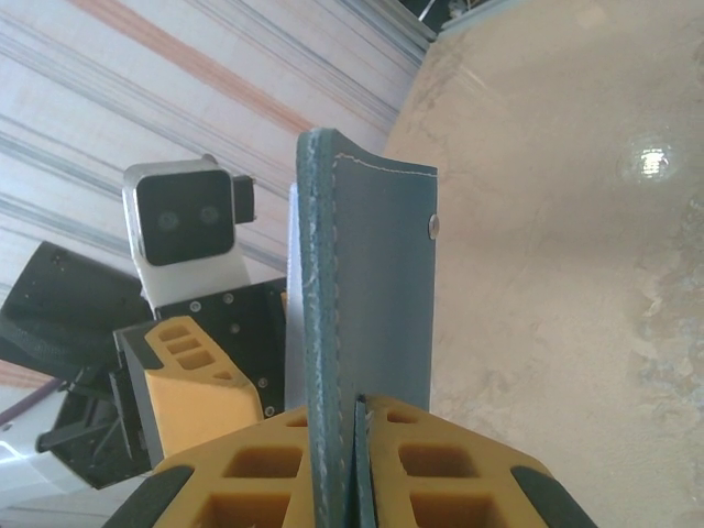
What's the depth to the point at (x=485, y=98)? In mm, please. Return JSON.
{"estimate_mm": 549}

Determine whether the point at (x=229, y=474) or the point at (x=514, y=240) is closer to the camera. Return JSON.
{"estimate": "point at (x=229, y=474)"}

How far from the camera would you say the point at (x=160, y=153) is? In mm, please. Return JSON.
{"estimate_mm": 647}

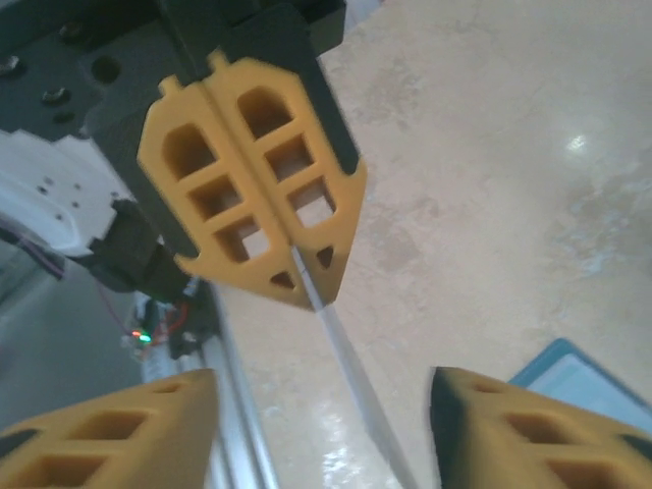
What's the depth to the point at (x=492, y=74)? In mm, please. Return JSON.
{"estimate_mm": 447}

Determine whether the point at (x=159, y=444) or the point at (x=380, y=29) is closer to the camera. Return JSON.
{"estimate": "point at (x=159, y=444)"}

How far from the camera would you say the point at (x=151, y=114) is? In mm, please. Return JSON.
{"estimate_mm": 84}

